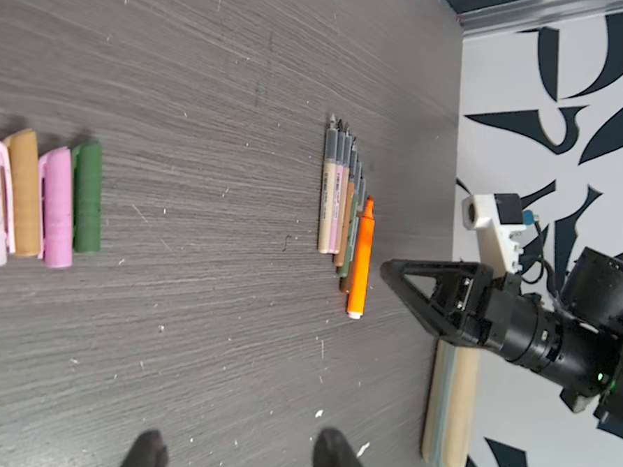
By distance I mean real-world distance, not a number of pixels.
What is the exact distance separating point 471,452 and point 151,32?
80.4 cm

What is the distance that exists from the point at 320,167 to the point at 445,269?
5.77 inches

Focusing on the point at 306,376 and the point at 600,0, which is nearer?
the point at 306,376

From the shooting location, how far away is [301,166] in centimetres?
42.8

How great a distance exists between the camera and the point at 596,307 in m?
0.458

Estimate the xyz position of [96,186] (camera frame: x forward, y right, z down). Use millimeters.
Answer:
(239, -118, -24)

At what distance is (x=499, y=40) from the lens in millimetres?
834

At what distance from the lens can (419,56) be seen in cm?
65.0

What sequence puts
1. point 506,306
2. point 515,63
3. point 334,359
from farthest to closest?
1. point 515,63
2. point 334,359
3. point 506,306

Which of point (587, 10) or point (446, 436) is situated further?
point (587, 10)

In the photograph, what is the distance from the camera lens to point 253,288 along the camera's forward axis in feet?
1.246

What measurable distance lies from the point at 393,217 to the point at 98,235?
41.7 centimetres

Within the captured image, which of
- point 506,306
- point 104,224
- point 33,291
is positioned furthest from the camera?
point 506,306

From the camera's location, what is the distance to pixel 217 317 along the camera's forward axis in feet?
1.136

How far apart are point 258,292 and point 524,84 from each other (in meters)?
0.636

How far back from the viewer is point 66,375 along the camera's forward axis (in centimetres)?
24.6

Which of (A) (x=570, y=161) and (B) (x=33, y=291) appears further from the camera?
(A) (x=570, y=161)

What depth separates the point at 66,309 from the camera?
24.3cm

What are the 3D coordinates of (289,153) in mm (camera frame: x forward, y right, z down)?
(411, -21, -67)

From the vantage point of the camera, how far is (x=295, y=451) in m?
0.444

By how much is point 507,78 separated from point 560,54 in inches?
3.04

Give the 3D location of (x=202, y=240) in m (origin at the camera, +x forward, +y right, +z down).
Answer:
(0.328, -0.079, 0.004)

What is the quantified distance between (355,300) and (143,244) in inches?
10.62
